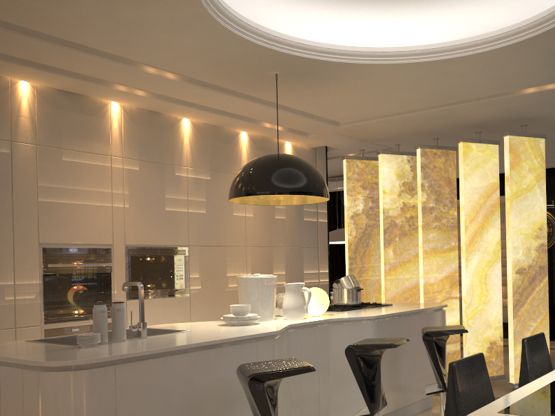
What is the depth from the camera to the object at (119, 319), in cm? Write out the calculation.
Opposite edges: (118, 301), (119, 342)
Physical size across the view: about 21.5 cm
Apparent size = sqrt((119 - 118)^2 + (342 - 301)^2) = 41 px
Focal length: about 610 px
Distance from the camera = focal length * physical size / apparent size = 610 * 21.5 / 41 = 319.9 cm
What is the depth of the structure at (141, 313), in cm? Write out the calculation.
Opposite edges: (138, 281), (142, 338)
Physical size across the view: about 31.1 cm
Apparent size = sqrt((142 - 138)^2 + (338 - 281)^2) = 57 px
Distance from the camera = focal length * physical size / apparent size = 610 * 31.1 / 57 = 332.8 cm
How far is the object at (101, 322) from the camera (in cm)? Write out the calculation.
Opposite edges: (100, 301), (101, 343)
Physical size across the view: about 21.4 cm
Apparent size = sqrt((101 - 100)^2 + (343 - 301)^2) = 42 px
Distance from the camera = focal length * physical size / apparent size = 610 * 21.4 / 42 = 310.8 cm
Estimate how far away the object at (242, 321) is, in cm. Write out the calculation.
Opposite edges: (221, 320), (258, 321)
Physical size across the view: about 24.5 cm
Apparent size = sqrt((258 - 221)^2 + (321 - 320)^2) = 37 px
Distance from the camera = focal length * physical size / apparent size = 610 * 24.5 / 37 = 403.9 cm
